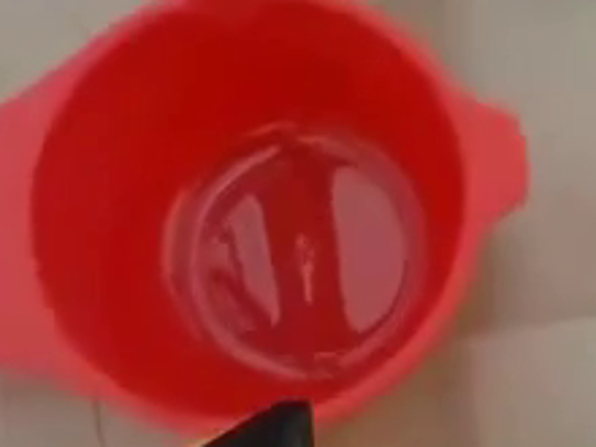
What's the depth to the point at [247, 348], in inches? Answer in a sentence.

The point at [247, 348] lies at roughly 7 in from the camera.

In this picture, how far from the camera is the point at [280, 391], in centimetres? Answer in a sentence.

From the lens, the point at [280, 391] is about 18 cm away.

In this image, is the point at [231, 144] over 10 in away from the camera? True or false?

False

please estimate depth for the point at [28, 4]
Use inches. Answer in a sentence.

The estimated depth of the point at [28, 4] from the camera is 9 in.

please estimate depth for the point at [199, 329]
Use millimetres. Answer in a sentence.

The point at [199, 329] sits 188 mm from the camera.

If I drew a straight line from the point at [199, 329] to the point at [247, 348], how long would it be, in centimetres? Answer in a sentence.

The straight-line distance between the point at [199, 329] and the point at [247, 348] is 1 cm.

